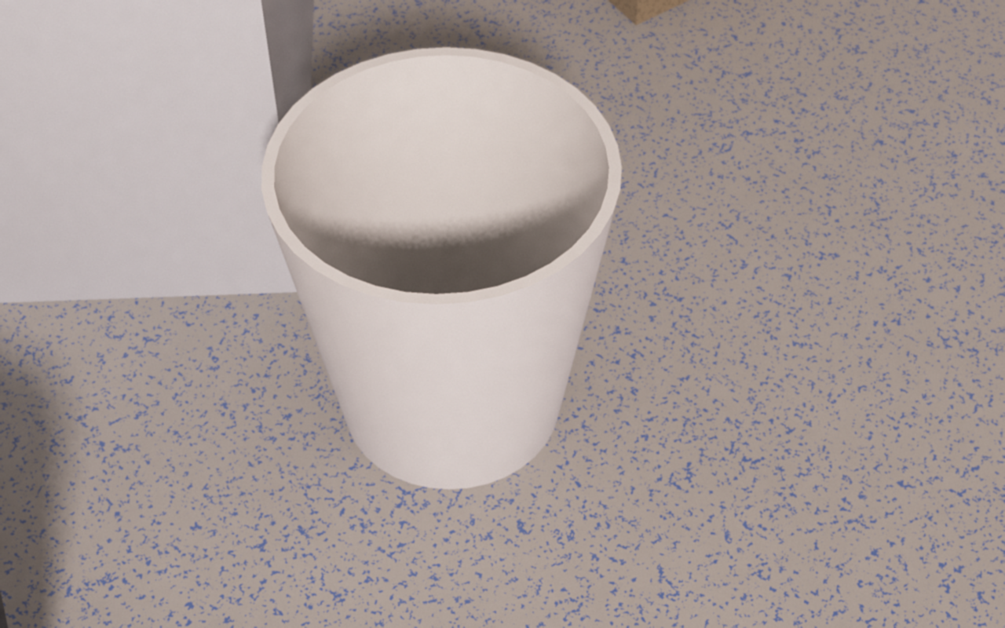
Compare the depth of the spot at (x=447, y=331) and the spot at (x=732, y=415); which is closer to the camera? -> spot at (x=447, y=331)
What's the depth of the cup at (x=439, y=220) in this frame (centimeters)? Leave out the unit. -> 47.9
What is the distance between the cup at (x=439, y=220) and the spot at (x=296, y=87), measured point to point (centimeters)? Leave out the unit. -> 7.3
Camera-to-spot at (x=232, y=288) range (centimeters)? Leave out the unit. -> 51.2
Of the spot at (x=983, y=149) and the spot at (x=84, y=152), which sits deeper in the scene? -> spot at (x=983, y=149)
